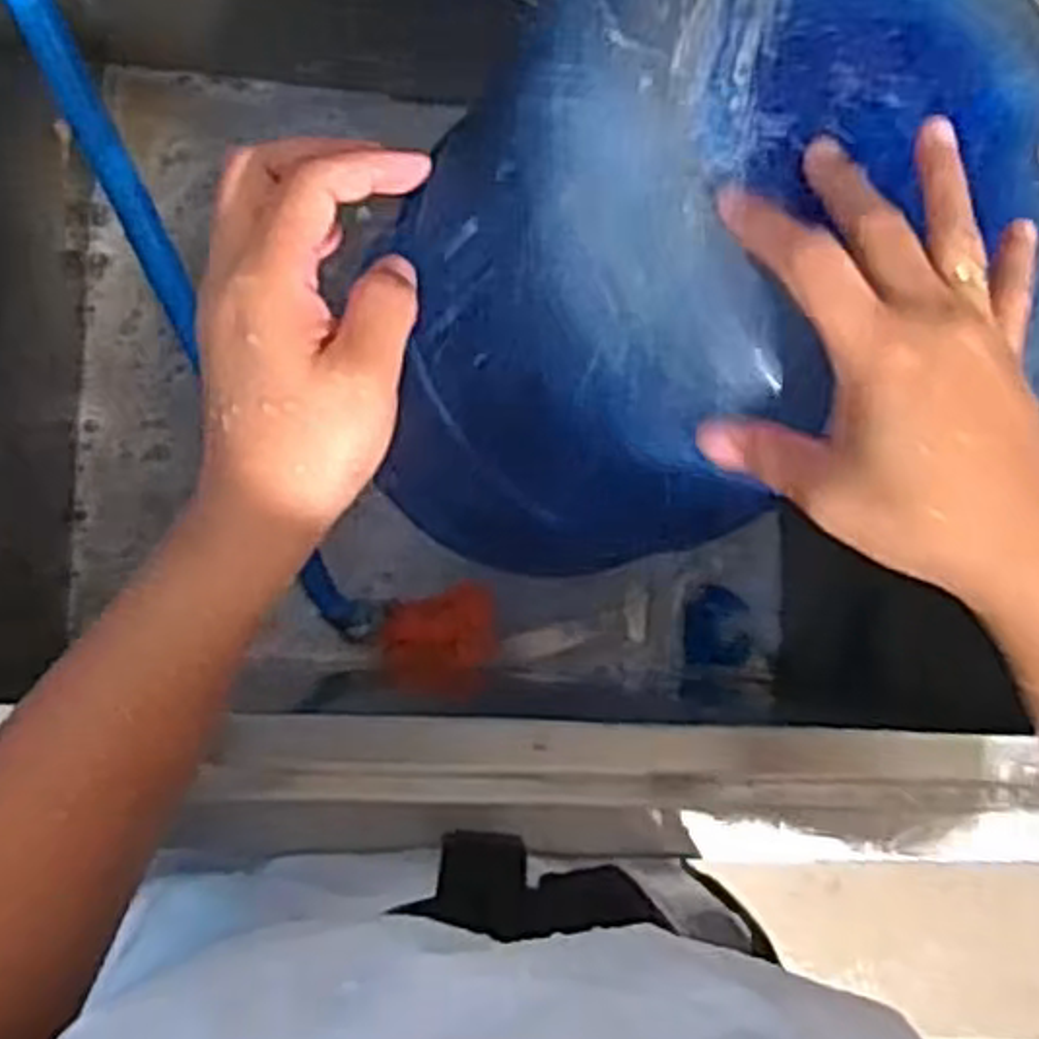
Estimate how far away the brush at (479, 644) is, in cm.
88.8
